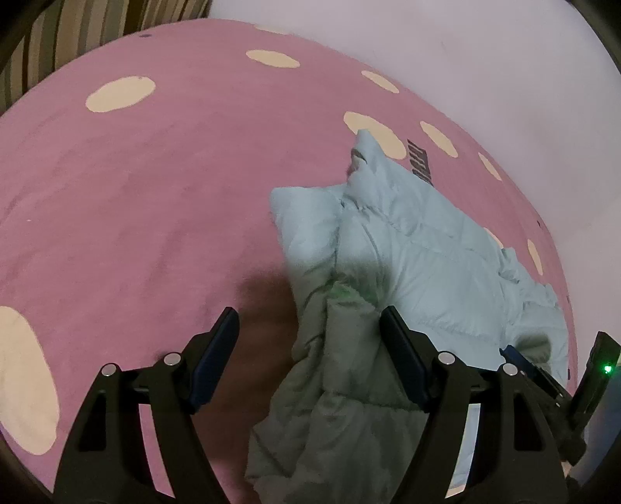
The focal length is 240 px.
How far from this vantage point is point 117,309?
105 mm

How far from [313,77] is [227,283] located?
0.404 metres

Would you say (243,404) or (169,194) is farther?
(169,194)

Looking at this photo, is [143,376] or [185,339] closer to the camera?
[143,376]

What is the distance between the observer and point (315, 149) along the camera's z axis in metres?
0.236

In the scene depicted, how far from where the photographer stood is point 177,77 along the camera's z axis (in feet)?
0.758

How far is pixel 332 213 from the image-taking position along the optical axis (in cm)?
16.9

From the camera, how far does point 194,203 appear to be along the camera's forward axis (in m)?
0.155

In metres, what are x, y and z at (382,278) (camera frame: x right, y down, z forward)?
(0.047, 0.016, 0.151)

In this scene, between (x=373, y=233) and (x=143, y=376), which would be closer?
(x=143, y=376)

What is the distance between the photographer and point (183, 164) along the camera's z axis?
16.7 centimetres

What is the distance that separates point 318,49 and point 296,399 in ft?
2.387

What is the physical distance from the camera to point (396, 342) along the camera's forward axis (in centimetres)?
9.4

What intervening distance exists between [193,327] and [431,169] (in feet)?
1.268

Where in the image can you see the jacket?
(408, 252)

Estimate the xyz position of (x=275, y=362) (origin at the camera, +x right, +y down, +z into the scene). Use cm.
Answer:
(-2.1, 6.3, 12.8)

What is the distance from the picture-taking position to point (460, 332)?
158mm

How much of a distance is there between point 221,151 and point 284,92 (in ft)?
0.564
